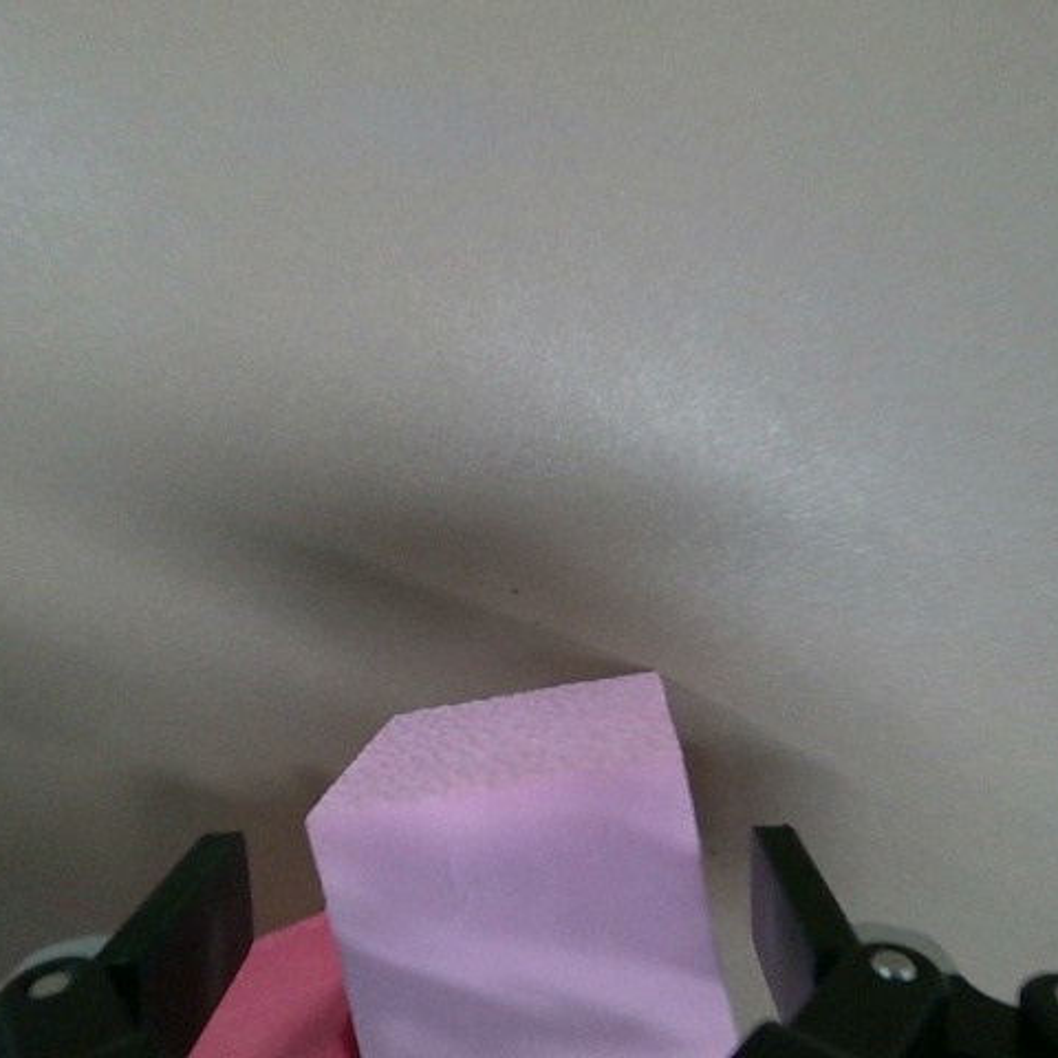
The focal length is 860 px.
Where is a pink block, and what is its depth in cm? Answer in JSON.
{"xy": [505, 847], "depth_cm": 13.2}
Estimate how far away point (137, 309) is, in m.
0.190
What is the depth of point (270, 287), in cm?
18.9
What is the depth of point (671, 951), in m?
0.132
